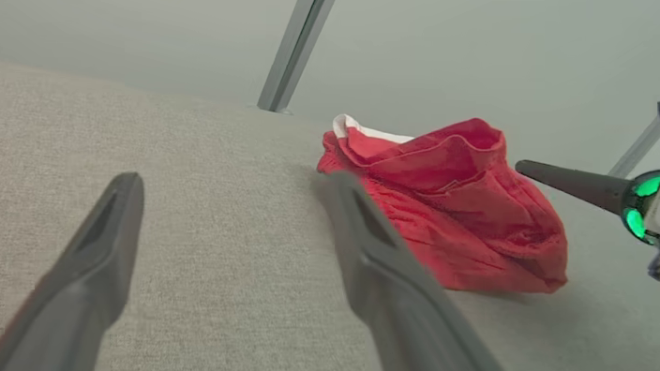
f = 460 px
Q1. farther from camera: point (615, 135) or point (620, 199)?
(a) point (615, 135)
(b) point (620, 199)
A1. a

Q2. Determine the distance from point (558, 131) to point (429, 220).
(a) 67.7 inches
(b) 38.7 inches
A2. b

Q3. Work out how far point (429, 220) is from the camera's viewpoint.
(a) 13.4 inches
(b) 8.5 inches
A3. a

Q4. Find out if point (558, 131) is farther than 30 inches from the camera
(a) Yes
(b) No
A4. a

